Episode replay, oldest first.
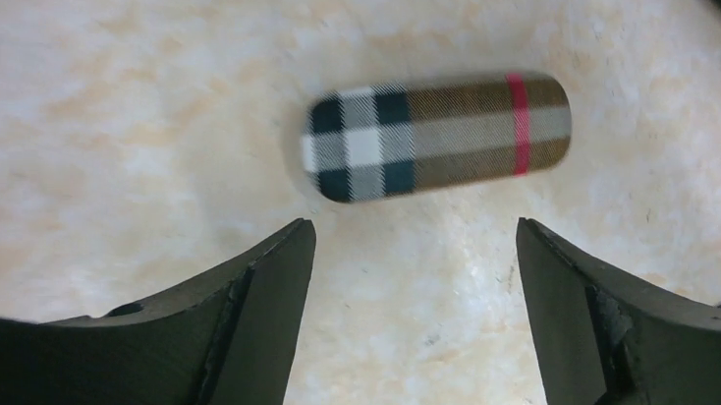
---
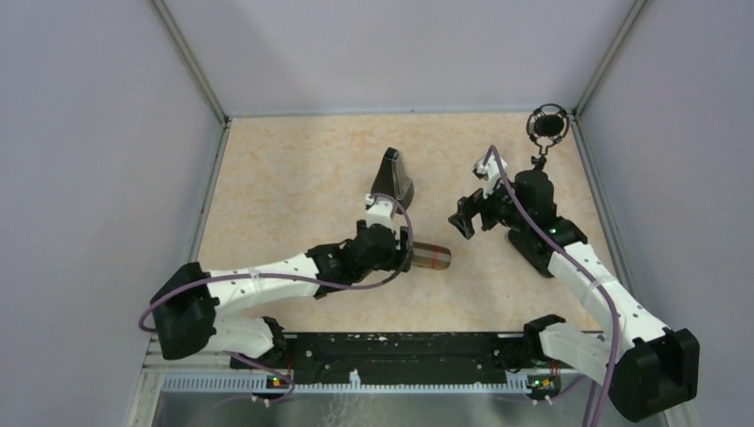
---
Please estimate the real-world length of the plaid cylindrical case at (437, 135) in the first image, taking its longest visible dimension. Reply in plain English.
Roughly 15.8 centimetres.
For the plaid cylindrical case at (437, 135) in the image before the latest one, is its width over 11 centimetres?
No.
